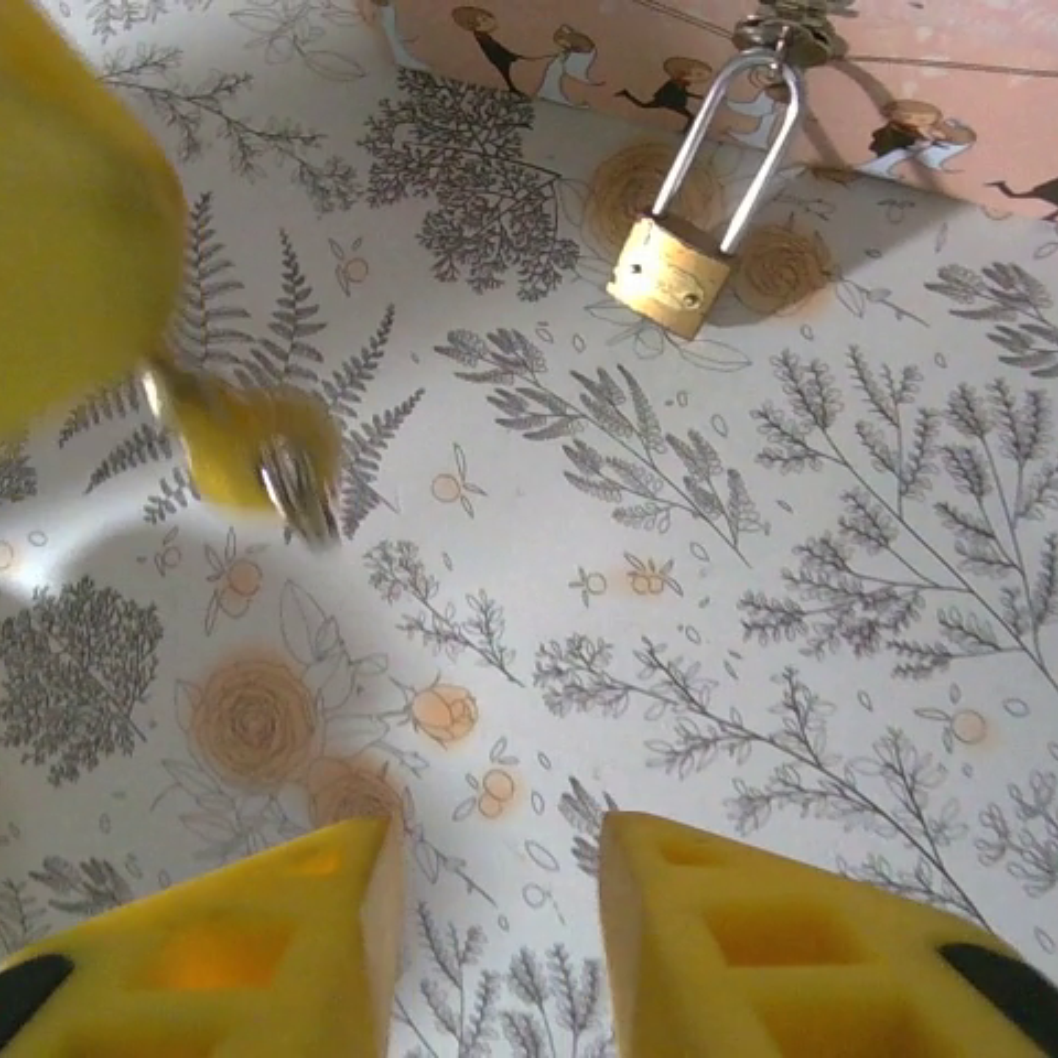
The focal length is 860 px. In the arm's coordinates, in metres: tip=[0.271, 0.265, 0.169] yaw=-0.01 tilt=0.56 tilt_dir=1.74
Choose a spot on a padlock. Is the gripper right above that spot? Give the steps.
Padlock: pixel (675, 265)
Going straight down, the gripper lands at: (555, 714)
Offset right in the picture ≈ 0.037 m
Offset up in the picture ≈ 0.121 m
Picture right, in the arm's axes = (cos(yaw), sin(yaw)) = (cos(-0.01), sin(-0.01)) = (1.000, -0.010)
Picture up, in the arm's axes = (-sin(yaw), cos(yaw)) = (0.010, 1.000)
Move = offset right × picture right + offset up × picture up = 0.037 × (1.000, -0.010) + 0.121 × (0.010, 1.000) = (0.038, 0.121) m
Target = tip + move = (0.271, 0.265) + (0.038, 0.121) = (0.309, 0.386) m
Length of the move = √(0.038² + 0.121²) = 0.127 m
Lined up (within 0.02 m)? 0.127 ≥ 0.02, so no
